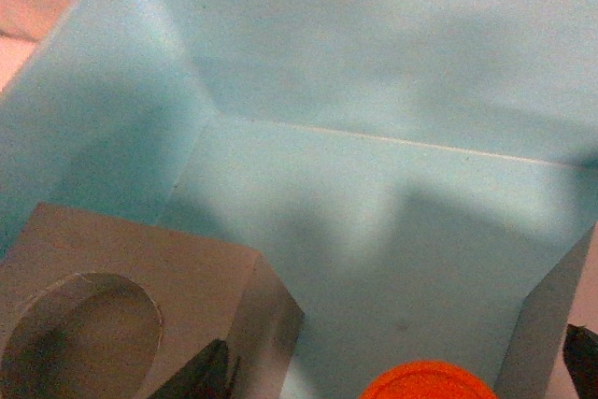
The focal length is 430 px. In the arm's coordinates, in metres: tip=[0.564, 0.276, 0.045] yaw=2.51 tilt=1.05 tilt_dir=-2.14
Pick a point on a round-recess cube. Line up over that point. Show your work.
Round-recess cube: at (98, 340)
Spot straight below the gripper: (380, 368)
Error right in the picture ≈ -0.091 m
Error up in the picture ≈ 0.011 m
Picture right, in the arm's axes = (cos(yaw), sin(yaw)) = (cos(2.51), sin(2.51)) = (-0.807, 0.590)
Picture up, in the arm's axes = (-sin(yaw), cos(yaw)) = (-0.590, -0.807)
Move = error right × picture right + error up × picture up = -0.091 × (-0.807, 0.590) + 0.011 × (-0.590, -0.807) = (0.067, -0.063) m
Goal = tip + move = (0.564, 0.276) + (0.067, -0.063) = (0.631, 0.213) m
Distance to move = √(0.067² + (-0.063)²) = 0.092 m
Lined up before moving (within 0.02 m)? 0.092 ≥ 0.02, so no
